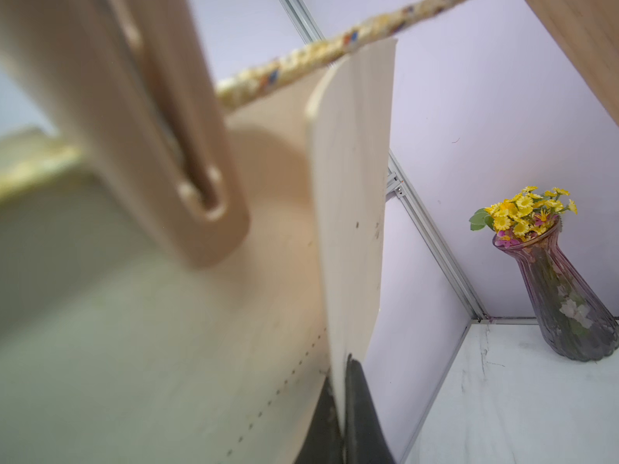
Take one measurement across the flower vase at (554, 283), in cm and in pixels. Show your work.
Real size ≈ 21.0 cm
Endpoints: (530, 239), (596, 360)
Size in pixels = √((596 − 530)² + (360 − 239)²) = 138 px
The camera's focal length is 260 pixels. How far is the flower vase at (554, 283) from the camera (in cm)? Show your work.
Depth = focal length × real size ÷ size in pixels = 260 × 21.0 ÷ 138 = 39.6 cm
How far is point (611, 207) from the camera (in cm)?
41.8
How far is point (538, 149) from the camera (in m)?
0.442
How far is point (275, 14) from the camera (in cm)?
57.6
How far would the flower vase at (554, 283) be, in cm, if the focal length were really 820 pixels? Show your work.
Depth = focal length × real size ÷ size in pixels = 820 × 21.0 ÷ 138 = 124.8 cm
